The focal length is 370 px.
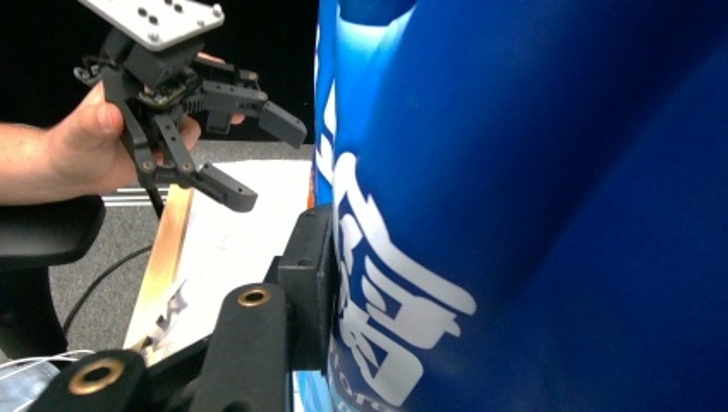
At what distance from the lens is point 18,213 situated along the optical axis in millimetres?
328

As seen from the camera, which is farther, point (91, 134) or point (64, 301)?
point (64, 301)

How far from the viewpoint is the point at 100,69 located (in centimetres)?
24.6

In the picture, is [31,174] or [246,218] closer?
[31,174]

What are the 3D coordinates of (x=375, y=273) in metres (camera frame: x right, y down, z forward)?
(0.002, 0.013, 0.069)

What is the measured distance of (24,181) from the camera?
0.291 m

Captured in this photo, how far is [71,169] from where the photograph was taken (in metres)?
0.276

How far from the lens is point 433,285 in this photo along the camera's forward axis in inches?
2.45

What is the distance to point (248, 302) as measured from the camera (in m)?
0.070

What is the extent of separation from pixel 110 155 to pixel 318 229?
264mm

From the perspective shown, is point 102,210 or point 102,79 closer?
point 102,79

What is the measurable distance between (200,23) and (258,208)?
0.193 metres

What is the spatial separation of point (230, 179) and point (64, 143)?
12.3cm

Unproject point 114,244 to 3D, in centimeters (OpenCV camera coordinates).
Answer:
(-75.1, 11.7, 111.7)

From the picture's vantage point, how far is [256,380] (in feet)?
0.174

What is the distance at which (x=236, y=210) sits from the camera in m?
0.253

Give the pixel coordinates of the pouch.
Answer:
(531, 198)

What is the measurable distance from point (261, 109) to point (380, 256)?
25.7cm
